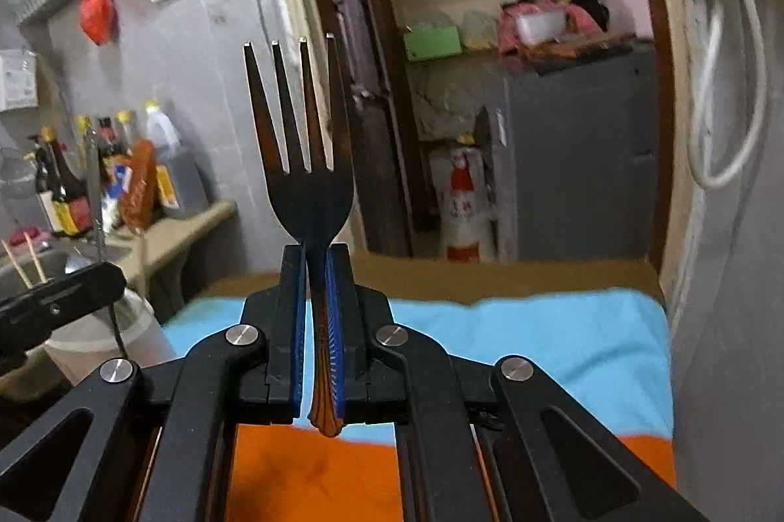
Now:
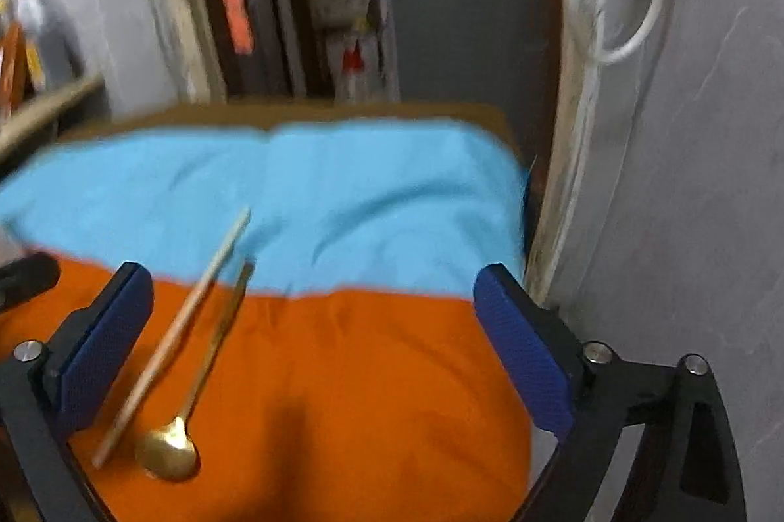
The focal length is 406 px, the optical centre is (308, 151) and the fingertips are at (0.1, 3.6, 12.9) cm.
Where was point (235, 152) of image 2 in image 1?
[444, 322]
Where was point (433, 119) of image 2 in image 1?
[609, 290]
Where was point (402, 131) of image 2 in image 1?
[585, 301]
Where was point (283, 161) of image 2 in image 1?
[495, 331]
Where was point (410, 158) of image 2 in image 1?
[597, 324]
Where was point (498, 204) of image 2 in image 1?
[661, 357]
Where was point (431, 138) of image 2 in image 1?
[610, 307]
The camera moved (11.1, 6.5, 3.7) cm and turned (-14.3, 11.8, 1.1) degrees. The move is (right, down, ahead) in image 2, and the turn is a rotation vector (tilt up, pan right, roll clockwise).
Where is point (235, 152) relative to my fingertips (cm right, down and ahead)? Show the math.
In image 1: (444, 322)
Lens distortion: too large to triangulate
Depth by eye ~ 33.5 cm
Right of the camera = (x - centre x) * depth / focal length = (235 - 308) * 33.5 / 406 = -6.0 cm
Down from the camera = (y - centre y) * depth / focal length = (152 - 151) * 33.5 / 406 = 0.1 cm
From the fingertips = (right, down, depth) - fingertips = (-6.0, 0.1, 33.5) - (0.1, 3.6, 12.9) = (-6.1, -3.5, 20.6) cm
Is that point where the fingertips would close? no
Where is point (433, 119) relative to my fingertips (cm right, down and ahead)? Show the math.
In image 1: (609, 290)
Lens distortion: too large to triangulate
Depth by eye ~ 32.3 cm
Right of the camera ~ 10.3 cm
Down from the camera ~ -2.6 cm
From the fingertips = (right, down, depth) - fingertips = (10.3, -2.6, 32.3) - (0.1, 3.6, 12.9) = (10.2, -6.2, 19.4) cm
Is that point where the fingertips would close? no
